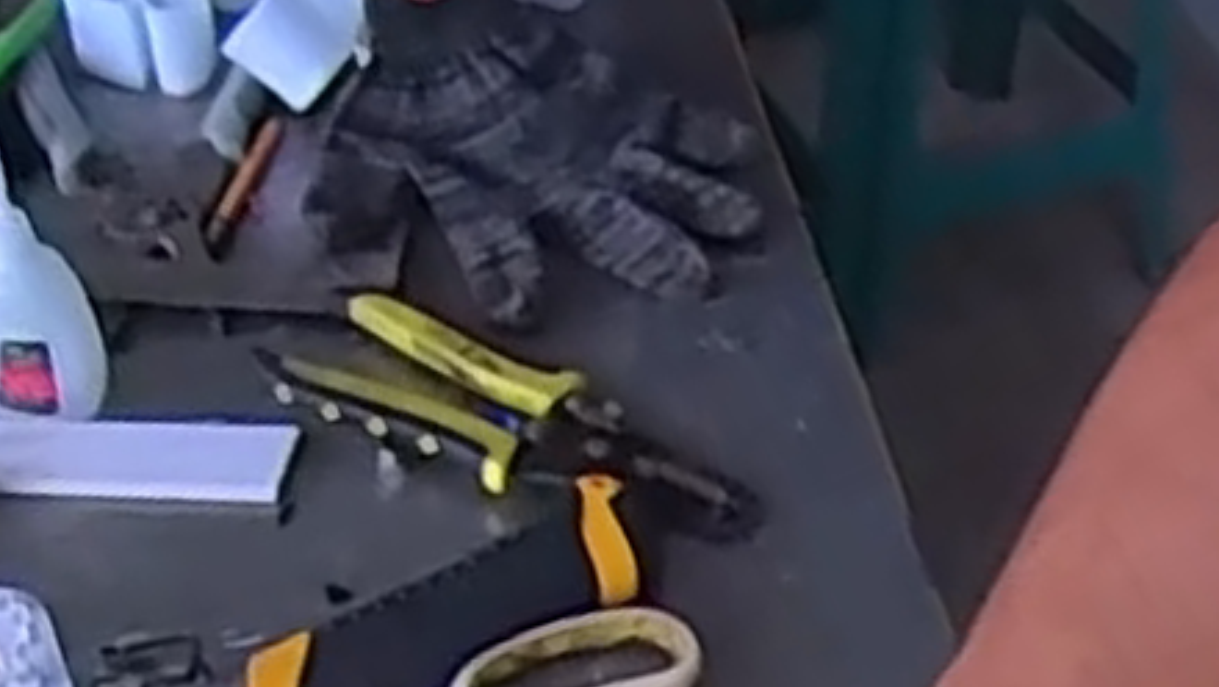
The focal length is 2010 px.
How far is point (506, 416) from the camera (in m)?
0.655
